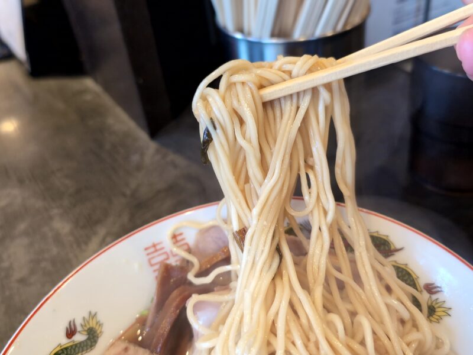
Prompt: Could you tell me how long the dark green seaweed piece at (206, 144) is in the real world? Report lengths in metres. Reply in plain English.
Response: Roughly 0.020 meters at its longest.

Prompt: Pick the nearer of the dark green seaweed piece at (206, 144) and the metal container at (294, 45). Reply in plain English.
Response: That's the dark green seaweed piece.

